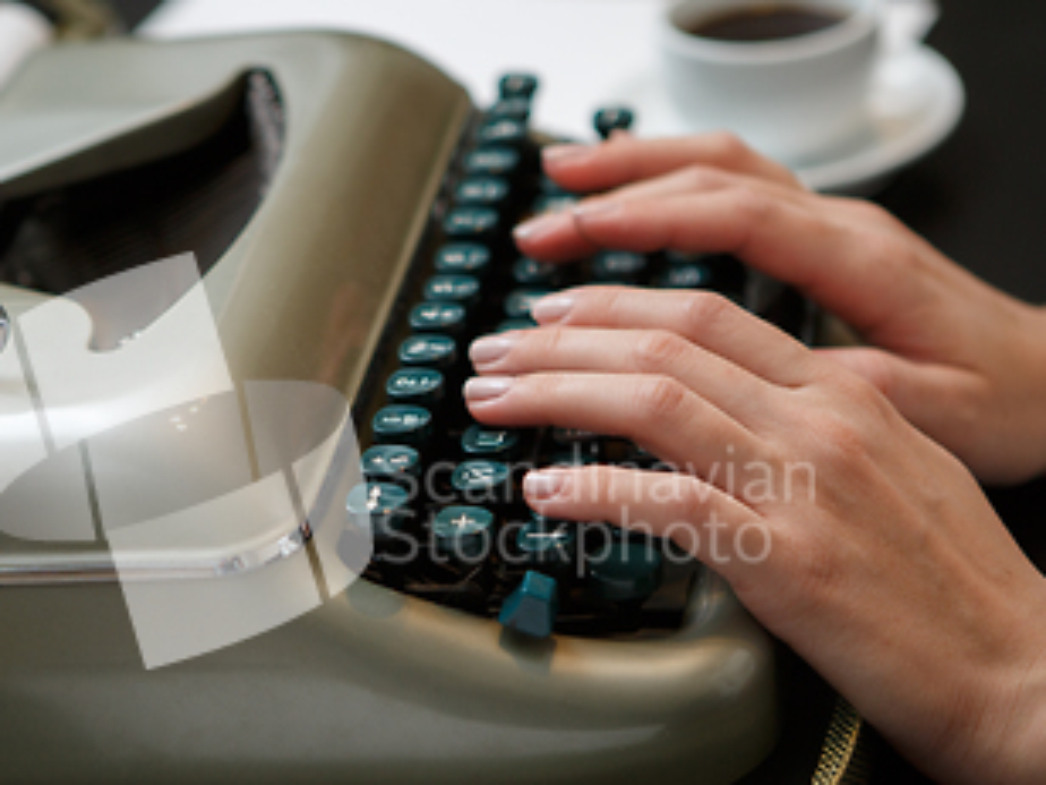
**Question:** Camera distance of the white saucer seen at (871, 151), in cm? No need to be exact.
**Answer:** Roughly 98 centimetres.

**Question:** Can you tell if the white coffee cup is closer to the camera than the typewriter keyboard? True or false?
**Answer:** False.

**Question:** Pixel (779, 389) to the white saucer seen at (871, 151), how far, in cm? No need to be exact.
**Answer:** Roughly 30 centimetres.

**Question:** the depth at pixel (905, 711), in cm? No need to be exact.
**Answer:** Roughly 70 centimetres.

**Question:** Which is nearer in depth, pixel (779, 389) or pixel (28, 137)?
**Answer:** Pixel (779, 389).

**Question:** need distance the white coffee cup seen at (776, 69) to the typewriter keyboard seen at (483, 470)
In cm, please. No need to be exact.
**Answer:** Roughly 31 centimetres.

